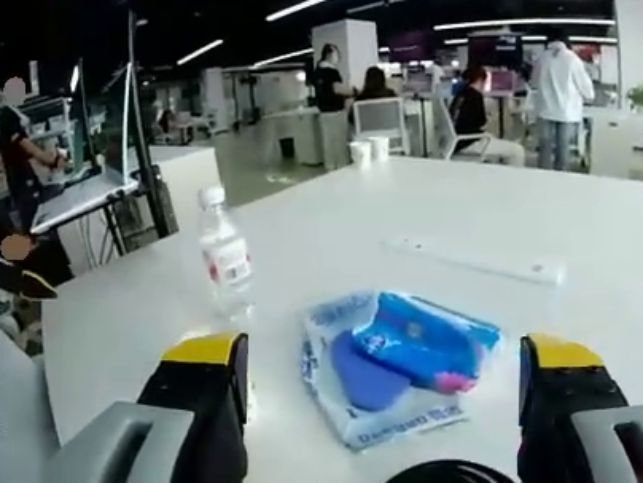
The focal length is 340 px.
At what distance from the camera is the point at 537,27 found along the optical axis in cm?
384.8

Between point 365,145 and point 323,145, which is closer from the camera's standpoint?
point 365,145

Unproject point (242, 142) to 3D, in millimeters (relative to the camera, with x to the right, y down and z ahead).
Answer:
(-1309, -1544, 5170)

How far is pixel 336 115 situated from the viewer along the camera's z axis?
138.21 inches

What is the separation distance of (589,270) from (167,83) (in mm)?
5921

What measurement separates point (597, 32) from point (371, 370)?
20.451ft

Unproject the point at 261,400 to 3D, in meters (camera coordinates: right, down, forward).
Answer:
(-0.065, 0.160, 0.309)

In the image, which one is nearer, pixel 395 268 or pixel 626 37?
pixel 395 268

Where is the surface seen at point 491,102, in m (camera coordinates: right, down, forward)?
(1.659, -1.356, 2.810)

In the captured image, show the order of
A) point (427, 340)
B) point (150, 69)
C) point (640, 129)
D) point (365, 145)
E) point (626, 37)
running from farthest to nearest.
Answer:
point (150, 69) > point (626, 37) > point (640, 129) > point (365, 145) > point (427, 340)

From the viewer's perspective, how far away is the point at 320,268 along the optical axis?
53.5cm

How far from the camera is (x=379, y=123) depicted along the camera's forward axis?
2.764 meters

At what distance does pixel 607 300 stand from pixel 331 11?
6.302 meters

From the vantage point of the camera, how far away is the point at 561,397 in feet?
0.206

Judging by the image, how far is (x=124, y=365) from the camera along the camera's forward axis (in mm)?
361

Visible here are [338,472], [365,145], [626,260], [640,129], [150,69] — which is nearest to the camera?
[338,472]

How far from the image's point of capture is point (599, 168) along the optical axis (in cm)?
210.6

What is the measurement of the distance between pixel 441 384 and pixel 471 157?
242.4 cm

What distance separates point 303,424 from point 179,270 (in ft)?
1.344

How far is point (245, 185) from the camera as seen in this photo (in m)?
4.099

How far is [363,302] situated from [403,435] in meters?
0.189

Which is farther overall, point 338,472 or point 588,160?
point 588,160

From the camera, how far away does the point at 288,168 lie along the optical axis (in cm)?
456.3
